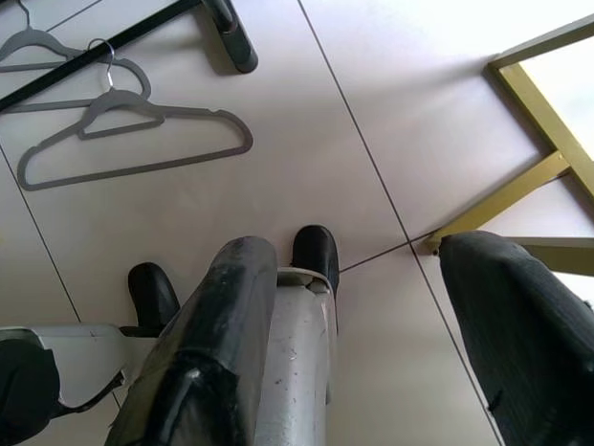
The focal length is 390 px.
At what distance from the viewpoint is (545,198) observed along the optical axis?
57.8 cm

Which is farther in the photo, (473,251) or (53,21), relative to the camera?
(53,21)

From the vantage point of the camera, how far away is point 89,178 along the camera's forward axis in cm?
61.3

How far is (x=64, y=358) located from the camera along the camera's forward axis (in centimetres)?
35.5

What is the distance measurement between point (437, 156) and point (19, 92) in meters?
0.646

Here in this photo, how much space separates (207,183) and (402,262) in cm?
33.3

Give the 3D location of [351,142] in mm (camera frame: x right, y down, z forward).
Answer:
(82, -122, 576)

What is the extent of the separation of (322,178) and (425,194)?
0.158m

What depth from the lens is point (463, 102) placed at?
21.77 inches

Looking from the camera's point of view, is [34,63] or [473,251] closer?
[473,251]

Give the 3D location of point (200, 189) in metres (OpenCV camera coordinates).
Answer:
(-0.153, -0.054, 0.605)

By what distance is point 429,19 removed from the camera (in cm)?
54.1

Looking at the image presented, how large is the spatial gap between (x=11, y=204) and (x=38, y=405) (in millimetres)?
452

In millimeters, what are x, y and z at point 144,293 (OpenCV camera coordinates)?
(-245, 113, 616)

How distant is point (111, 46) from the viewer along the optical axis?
1.840 feet

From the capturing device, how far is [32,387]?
0.311 metres

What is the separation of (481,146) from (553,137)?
0.320 ft

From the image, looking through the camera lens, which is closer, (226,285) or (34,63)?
(226,285)

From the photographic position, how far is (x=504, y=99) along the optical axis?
21.78 inches

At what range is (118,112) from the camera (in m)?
0.583

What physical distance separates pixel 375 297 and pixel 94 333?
0.404m
